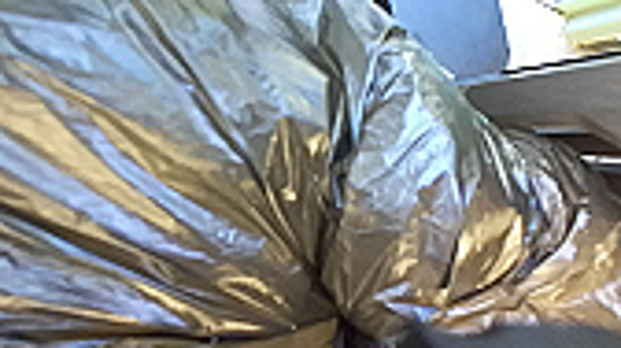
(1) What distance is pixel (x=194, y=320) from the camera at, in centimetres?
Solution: 13.3 centimetres
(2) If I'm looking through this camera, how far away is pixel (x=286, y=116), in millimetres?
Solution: 126 millimetres
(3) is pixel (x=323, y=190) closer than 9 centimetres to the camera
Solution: Nope
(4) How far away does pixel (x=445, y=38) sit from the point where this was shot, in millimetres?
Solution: 546 millimetres
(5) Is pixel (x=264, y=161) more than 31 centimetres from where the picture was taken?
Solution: Nope
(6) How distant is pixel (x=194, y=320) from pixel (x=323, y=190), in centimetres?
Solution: 7.3 centimetres
